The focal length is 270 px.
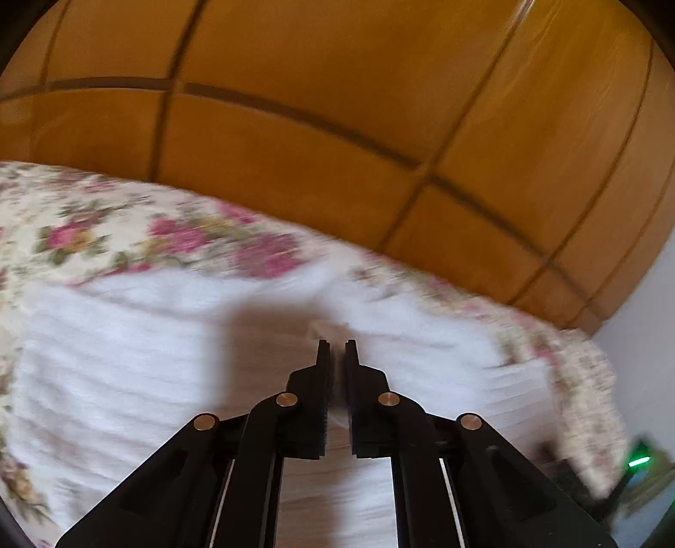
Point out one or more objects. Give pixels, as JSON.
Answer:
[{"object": "white knit garment", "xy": [113, 366]}, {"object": "green light", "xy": [638, 460]}, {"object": "floral bedspread", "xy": [100, 228]}]

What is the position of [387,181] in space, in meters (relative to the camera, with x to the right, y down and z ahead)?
(0.074, -0.139, 0.373)

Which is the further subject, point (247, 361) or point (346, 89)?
point (346, 89)

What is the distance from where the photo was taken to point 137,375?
0.391 ft

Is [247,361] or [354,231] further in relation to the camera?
[354,231]

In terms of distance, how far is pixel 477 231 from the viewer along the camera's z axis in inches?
16.91

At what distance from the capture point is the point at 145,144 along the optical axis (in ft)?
0.978

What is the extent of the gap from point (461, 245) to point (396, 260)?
0.127 meters

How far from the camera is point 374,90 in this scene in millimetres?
286

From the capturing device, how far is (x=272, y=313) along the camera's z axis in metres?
0.201

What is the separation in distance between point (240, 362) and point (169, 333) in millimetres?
52

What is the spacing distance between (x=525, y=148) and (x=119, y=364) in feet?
1.845

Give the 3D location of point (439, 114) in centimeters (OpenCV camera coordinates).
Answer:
(14.4, -22.6, 30.4)

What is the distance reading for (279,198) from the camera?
15.22 inches

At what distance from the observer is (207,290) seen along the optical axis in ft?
0.613

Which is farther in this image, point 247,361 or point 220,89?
point 220,89

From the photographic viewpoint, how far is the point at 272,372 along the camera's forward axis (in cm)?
16.8

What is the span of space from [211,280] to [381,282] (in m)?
0.211
